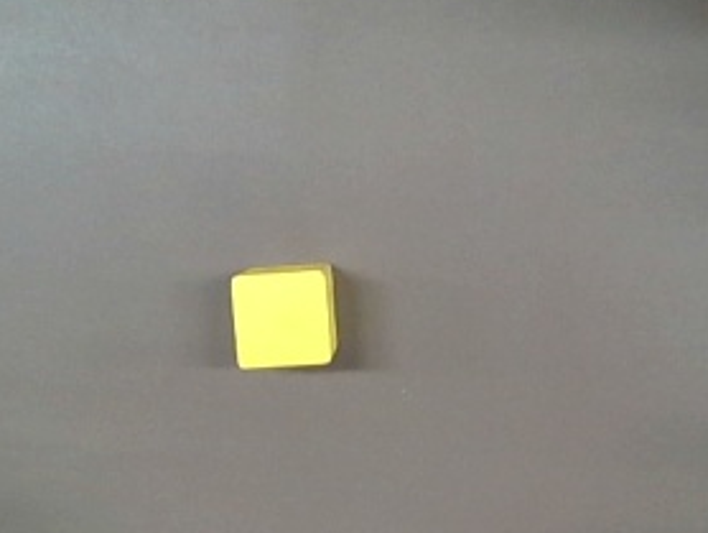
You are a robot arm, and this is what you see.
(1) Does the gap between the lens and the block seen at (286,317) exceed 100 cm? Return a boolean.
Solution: False
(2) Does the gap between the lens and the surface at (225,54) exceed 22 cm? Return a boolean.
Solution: True
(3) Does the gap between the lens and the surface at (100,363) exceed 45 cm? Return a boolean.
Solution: True
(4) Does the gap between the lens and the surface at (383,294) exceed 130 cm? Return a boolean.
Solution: False
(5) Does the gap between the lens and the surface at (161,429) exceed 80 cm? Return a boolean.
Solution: False
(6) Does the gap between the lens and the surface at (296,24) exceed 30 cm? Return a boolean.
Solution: True
